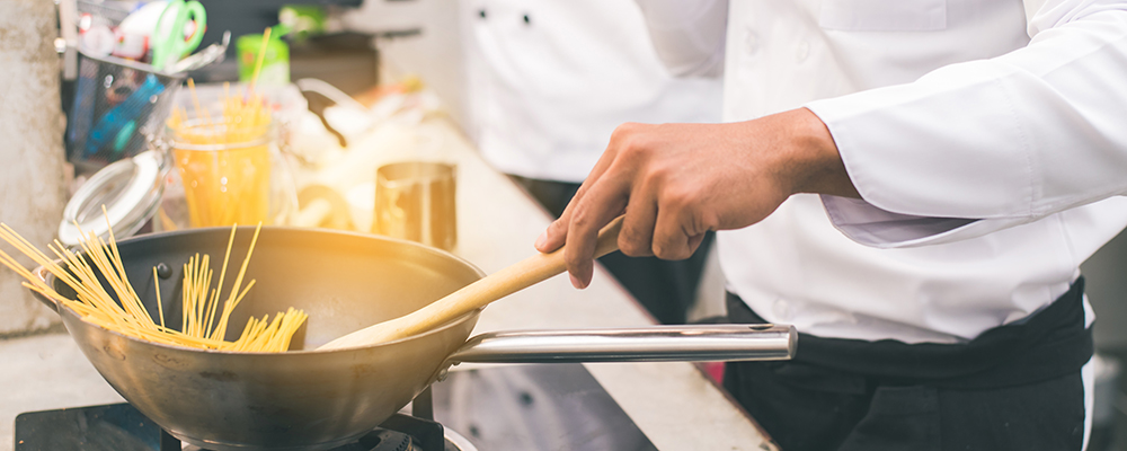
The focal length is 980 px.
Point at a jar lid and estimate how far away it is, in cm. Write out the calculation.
Pixel: (117, 197)
Edges: (59, 239), (161, 166)
Span in the image = sqrt((161 - 59)^2 + (239 - 166)^2) = 125 px
Actual span ≈ 10.8 cm
Distance from the camera = focal length * actual span / span in the image = 980 * 10.8 / 125 = 84.7 cm
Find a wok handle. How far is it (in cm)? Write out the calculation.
Pixel: (633, 344)
Edges: (447, 357), (796, 341)
Span in the image = sqrt((796 - 447)^2 + (357 - 341)^2) = 349 px
Actual span ≈ 21.7 cm
Distance from the camera = focal length * actual span / span in the image = 980 * 21.7 / 349 = 60.9 cm
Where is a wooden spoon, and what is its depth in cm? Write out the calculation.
Pixel: (476, 295)
Edges: (318, 347), (618, 235)
Span in the image = sqrt((618 - 318)^2 + (347 - 235)^2) = 320 px
Actual span ≈ 20.5 cm
Distance from the camera = focal length * actual span / span in the image = 980 * 20.5 / 320 = 62.8 cm
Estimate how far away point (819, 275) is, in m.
0.891
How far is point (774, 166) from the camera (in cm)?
58.1
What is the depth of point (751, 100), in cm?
96.1
